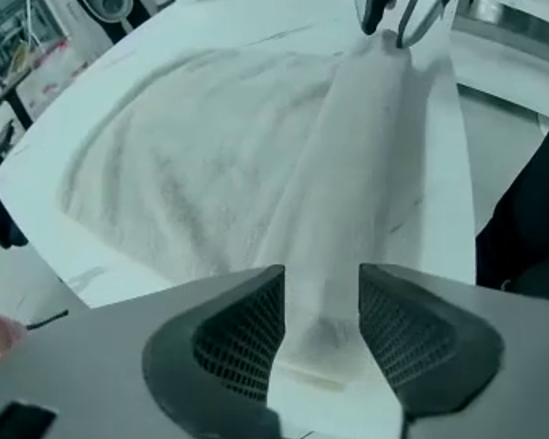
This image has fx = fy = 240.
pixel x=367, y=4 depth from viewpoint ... 6.1 in
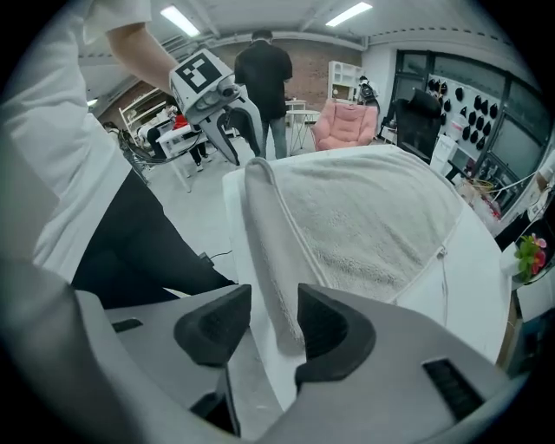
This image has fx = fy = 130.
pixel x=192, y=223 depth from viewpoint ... 49.3 in
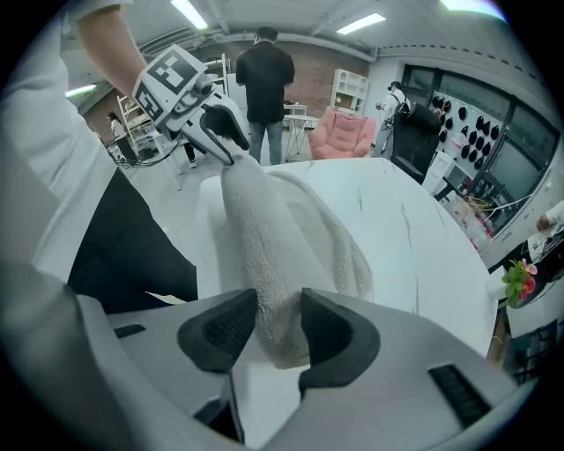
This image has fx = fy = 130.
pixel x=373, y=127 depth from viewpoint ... 45.9 in
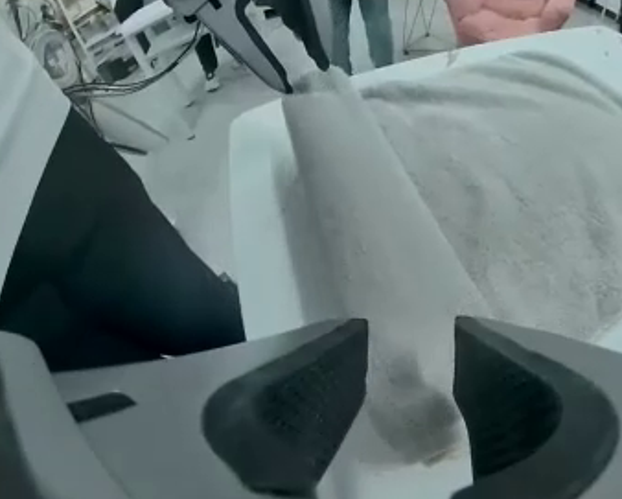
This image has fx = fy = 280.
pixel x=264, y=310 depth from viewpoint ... 8.2 in
